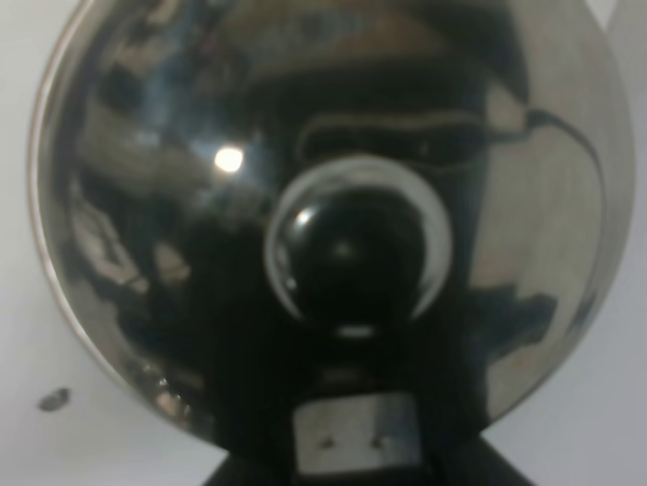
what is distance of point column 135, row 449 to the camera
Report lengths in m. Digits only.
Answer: 0.249
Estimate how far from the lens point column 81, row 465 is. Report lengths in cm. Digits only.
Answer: 23.8
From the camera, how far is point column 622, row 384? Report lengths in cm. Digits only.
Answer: 31.1
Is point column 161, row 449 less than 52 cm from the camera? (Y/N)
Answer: Y
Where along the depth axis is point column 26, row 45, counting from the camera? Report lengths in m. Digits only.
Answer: 0.150
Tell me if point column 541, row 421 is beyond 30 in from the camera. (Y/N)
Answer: N
